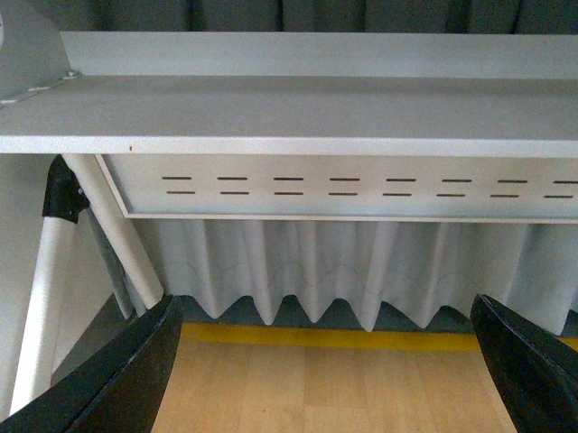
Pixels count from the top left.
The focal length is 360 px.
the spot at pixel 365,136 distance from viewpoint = 0.366 m
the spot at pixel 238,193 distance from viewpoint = 0.550 m
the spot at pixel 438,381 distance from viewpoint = 0.718 m
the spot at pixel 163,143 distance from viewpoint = 0.367 m
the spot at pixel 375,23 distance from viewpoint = 0.512 m
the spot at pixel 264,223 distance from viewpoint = 0.663 m
